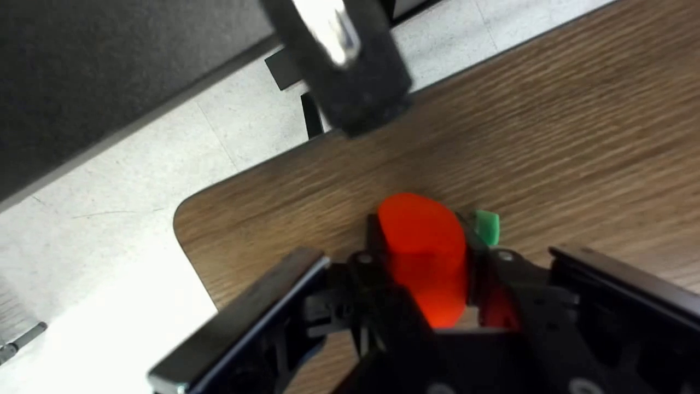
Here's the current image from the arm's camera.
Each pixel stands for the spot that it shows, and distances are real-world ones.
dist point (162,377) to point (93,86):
3.8 inches
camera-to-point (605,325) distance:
4.5 inches
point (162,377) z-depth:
3.2 inches
